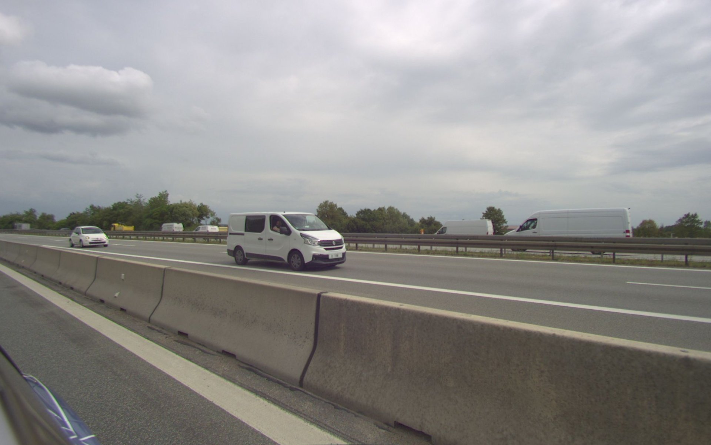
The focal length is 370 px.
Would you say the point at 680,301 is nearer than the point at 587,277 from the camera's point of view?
Yes

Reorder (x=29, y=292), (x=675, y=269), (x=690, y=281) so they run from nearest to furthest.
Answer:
(x=29, y=292) < (x=690, y=281) < (x=675, y=269)

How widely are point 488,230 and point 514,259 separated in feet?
72.6

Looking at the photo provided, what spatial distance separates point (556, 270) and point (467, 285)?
4.25 m

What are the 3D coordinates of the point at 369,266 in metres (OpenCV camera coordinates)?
(0.69, 1.58, 13.40)

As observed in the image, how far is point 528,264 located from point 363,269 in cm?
612

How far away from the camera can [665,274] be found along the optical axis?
10576 millimetres

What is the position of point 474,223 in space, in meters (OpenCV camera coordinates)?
(12.63, 0.17, 37.55)

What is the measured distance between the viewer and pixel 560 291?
8008 millimetres

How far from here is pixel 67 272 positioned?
9526 millimetres

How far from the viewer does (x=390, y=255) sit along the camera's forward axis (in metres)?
17.7

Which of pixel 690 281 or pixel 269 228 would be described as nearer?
pixel 690 281

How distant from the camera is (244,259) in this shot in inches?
532

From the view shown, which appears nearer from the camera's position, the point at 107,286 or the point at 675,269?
the point at 107,286

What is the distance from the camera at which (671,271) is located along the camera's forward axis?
35.8 feet

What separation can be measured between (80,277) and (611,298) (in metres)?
11.4

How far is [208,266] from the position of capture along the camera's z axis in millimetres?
13711

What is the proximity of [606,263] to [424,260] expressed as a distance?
21.3ft

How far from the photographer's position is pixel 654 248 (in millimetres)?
12558

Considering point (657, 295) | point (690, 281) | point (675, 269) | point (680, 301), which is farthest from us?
point (675, 269)

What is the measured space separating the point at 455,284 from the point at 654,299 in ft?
12.5

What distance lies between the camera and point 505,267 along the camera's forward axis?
12663mm

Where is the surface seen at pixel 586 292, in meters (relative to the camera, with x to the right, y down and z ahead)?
(4.99, 1.45, 7.80)
